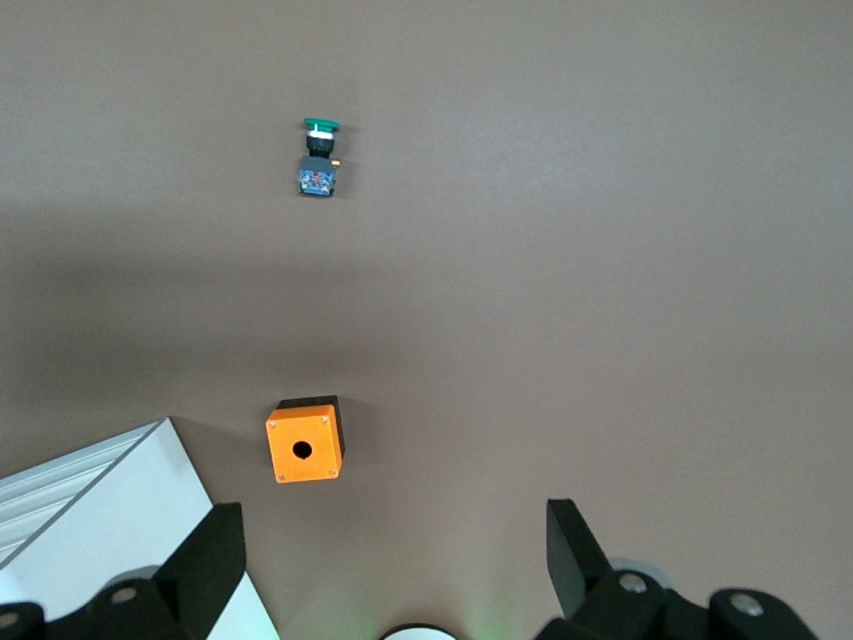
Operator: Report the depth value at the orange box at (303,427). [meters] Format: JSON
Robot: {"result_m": 0.577}
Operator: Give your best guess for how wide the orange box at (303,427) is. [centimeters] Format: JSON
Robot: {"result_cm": 8.0}
